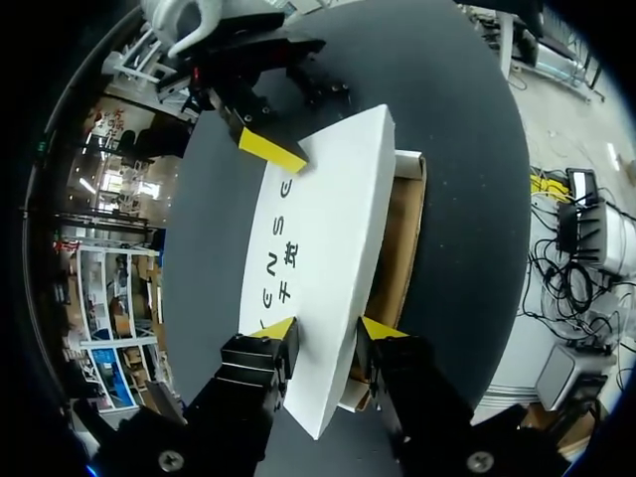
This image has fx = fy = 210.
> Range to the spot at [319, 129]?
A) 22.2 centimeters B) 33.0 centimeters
A) 22.2 centimeters
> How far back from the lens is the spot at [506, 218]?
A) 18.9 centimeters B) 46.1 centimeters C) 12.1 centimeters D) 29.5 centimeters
C) 12.1 centimeters
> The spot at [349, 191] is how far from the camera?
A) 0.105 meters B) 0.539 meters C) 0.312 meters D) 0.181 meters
A) 0.105 meters
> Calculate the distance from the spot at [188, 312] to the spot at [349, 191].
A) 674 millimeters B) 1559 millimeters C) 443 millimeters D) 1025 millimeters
C) 443 millimeters
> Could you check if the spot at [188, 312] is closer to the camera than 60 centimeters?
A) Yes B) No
A) Yes
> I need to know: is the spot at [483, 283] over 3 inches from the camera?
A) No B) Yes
B) Yes
